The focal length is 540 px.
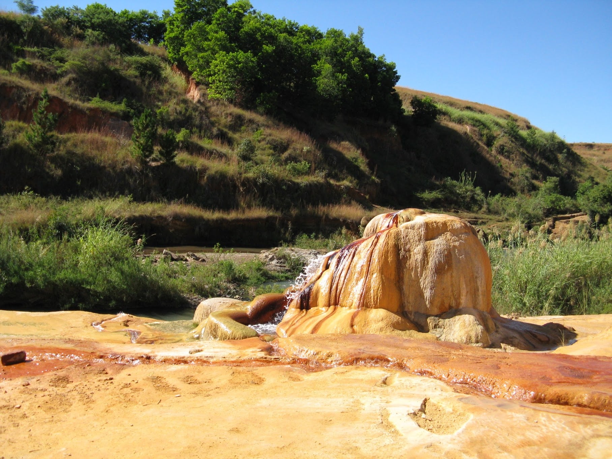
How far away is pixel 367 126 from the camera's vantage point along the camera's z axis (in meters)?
34.9

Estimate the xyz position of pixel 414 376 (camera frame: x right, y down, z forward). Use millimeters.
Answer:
(851, 1153, 4192)

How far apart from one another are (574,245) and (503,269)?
4.47 ft

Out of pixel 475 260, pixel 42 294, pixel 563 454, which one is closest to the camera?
pixel 563 454

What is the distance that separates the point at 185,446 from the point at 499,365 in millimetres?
2633

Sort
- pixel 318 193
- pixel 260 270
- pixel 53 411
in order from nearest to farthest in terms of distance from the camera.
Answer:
pixel 53 411 → pixel 260 270 → pixel 318 193

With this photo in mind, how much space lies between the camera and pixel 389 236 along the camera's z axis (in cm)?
624

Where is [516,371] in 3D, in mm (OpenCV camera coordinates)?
(1656, 1117, 4215)

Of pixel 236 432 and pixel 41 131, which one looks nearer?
pixel 236 432

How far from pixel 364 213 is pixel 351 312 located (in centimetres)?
1770

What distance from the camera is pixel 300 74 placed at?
30000 millimetres

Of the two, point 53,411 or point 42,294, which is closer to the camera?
point 53,411

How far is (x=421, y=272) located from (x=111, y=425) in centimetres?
377

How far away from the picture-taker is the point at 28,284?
9210 millimetres

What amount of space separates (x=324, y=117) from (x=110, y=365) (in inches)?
1137

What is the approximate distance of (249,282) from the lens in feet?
39.7

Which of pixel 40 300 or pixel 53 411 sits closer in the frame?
pixel 53 411

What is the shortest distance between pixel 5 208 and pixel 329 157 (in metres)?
16.3

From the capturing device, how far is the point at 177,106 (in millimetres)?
26029

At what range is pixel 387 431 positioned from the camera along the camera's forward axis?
3186 millimetres

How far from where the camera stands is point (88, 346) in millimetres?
5257

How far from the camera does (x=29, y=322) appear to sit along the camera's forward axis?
21.5 ft

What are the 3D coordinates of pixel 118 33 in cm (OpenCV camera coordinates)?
(-1062, -1115, 3042)
